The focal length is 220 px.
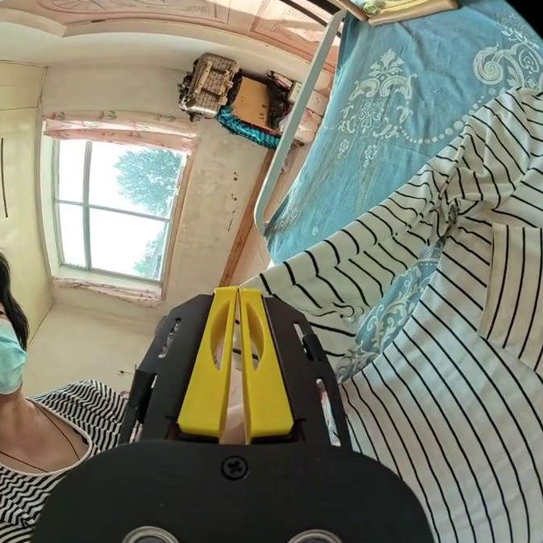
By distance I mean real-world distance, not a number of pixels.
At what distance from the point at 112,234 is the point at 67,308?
2415 mm

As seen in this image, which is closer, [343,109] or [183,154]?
[343,109]

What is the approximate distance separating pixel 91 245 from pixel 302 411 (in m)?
5.556

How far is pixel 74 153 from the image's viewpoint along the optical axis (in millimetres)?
2773

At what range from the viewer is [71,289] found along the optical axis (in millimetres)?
3828

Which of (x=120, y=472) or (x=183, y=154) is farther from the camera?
(x=183, y=154)

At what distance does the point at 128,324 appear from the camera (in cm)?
455.0

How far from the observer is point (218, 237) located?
4.194 m

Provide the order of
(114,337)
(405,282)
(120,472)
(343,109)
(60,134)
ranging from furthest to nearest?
(114,337), (60,134), (343,109), (405,282), (120,472)

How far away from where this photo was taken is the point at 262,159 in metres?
3.574

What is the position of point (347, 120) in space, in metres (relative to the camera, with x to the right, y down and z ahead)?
(0.289, -0.539, 0.693)

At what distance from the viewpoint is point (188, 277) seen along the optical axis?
454.6 centimetres

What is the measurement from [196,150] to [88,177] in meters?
2.200

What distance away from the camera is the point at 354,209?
2.029 ft

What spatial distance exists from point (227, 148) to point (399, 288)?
368.5cm

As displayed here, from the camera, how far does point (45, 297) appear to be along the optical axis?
343.3 cm

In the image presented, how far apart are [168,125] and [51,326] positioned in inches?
197.87

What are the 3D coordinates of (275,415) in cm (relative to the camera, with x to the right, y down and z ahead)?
(0.3, 4.3, 5.9)

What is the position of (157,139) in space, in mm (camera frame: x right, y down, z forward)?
(-1697, -2156, 2896)

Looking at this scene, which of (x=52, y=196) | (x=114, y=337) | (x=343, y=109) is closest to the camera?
(x=343, y=109)

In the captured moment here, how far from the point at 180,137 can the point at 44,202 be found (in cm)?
308.9

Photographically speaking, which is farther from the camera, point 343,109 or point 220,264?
point 220,264

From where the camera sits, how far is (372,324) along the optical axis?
0.474m
